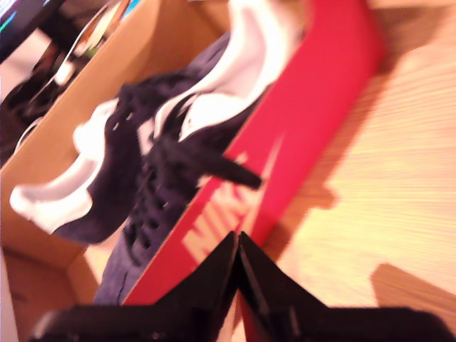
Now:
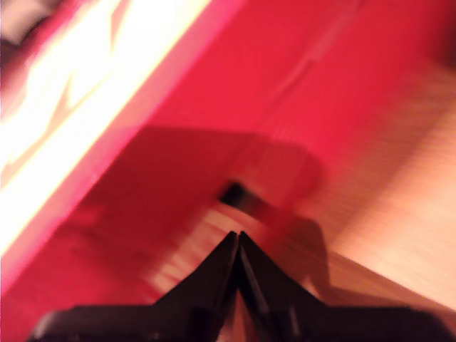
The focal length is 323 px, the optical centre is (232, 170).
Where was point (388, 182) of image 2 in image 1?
[338, 141]
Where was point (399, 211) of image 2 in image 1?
[346, 156]
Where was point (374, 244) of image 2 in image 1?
[333, 179]
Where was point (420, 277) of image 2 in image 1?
[362, 190]
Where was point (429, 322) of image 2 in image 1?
on the gripper
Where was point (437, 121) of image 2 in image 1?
[364, 99]
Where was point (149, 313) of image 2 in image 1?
on the gripper
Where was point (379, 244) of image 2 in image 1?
[336, 178]
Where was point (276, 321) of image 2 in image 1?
on the gripper
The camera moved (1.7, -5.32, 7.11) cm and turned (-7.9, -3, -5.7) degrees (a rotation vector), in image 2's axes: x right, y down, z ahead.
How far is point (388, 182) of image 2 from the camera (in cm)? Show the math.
Same point in image 1: (338, 141)
Lens distortion: small
Without the rotation = (338, 141) rotated by (7.9, 3, 5.7) degrees = (364, 106)
Parallax in y = 106 - 182 = -76 px
Pixels from centre = 106 - 170 = -64 px
Depth = (focal length * move down - pixels from centre * move ahead) / parallax = (323 * (-5.32) - (-64) * 7.11) / (-76) = (-1718.36 - (-455.04)) / (-76) = -1263.32 / (-76) = 16.6 cm
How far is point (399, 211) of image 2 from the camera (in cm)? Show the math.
Same point in image 1: (346, 156)
Lens distortion: small
Without the rotation = (346, 156) rotated by (7.9, 3, 5.7) degrees = (370, 123)
Parallax in y = 123 - 211 = -88 px
Pixels from centre = 123 - 170 = -47 px
Depth = (focal length * move down - pixels from centre * move ahead) / parallax = (323 * (-5.32) - (-47) * 7.11) / (-88) = (-1718.36 - (-334.17)) / (-88) = -1384.19 / (-88) = 15.7 cm
